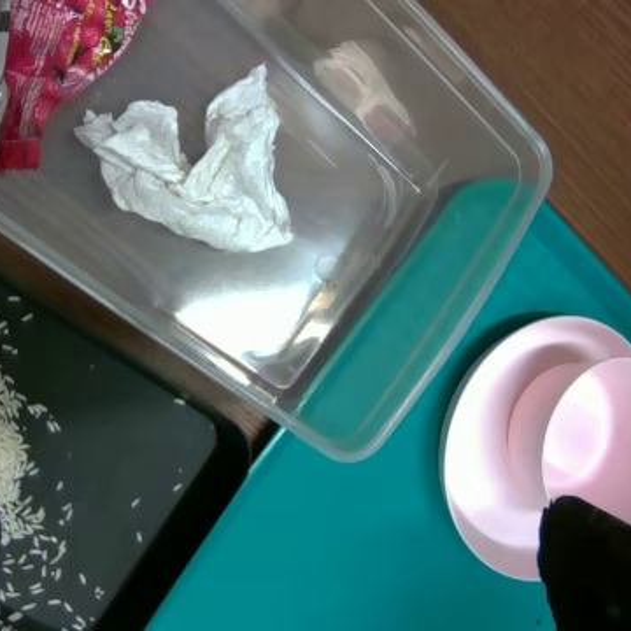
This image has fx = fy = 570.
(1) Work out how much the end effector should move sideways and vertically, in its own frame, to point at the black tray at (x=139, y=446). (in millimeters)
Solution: To center the black tray at (x=139, y=446) on the tool axis, the gripper moves 77 mm left and 139 mm down.
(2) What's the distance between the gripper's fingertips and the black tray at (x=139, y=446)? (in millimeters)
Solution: The separation between the fingertips and the black tray at (x=139, y=446) measures 249 mm.
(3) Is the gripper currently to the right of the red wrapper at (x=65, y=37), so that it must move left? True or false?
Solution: True
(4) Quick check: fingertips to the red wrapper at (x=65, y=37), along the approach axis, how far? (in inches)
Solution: In the gripper's forward direction, the gap from the tips to the red wrapper at (x=65, y=37) measures 9.4 in.
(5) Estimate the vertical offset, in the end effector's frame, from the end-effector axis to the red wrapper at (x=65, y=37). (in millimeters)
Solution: The TCP, moving up or down in the end effector's frame to center on the red wrapper at (x=65, y=37), needs to go 73 mm up.
